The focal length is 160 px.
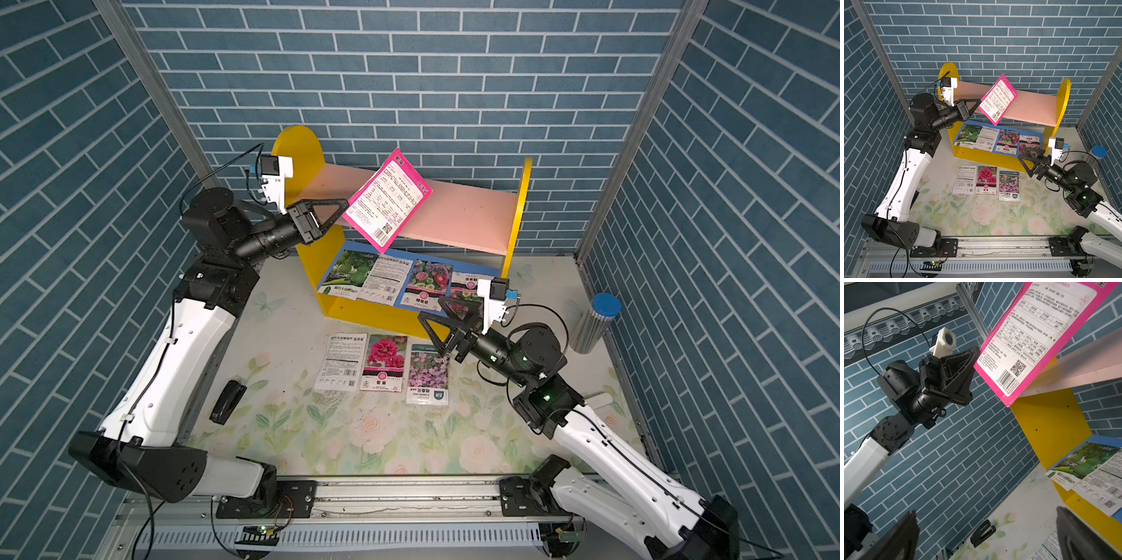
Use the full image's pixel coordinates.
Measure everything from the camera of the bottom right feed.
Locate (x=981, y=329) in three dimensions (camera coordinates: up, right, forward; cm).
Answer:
(45.1, -0.7, 84.7)

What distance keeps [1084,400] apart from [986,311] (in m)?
0.609

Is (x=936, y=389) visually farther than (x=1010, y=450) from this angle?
No

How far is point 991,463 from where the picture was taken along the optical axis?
2.673 feet

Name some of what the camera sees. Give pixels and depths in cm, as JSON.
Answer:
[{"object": "seed bag", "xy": [1034, 337], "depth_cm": 20.4}]

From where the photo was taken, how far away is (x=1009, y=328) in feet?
0.753

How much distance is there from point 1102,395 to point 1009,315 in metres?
0.513

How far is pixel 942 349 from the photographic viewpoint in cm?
28.1

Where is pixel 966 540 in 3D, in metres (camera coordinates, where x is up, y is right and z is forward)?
(-0.484, -0.072, 0.661)

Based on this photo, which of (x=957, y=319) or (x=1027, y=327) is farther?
(x=957, y=319)

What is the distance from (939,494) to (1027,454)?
1.685 ft

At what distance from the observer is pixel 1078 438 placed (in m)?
0.523

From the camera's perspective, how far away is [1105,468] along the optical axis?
1.276 ft

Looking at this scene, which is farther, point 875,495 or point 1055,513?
point 875,495

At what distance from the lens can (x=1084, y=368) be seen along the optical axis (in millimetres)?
195

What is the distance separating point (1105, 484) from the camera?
353mm

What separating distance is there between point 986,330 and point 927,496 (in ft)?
2.715

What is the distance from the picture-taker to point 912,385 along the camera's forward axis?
0.988 feet
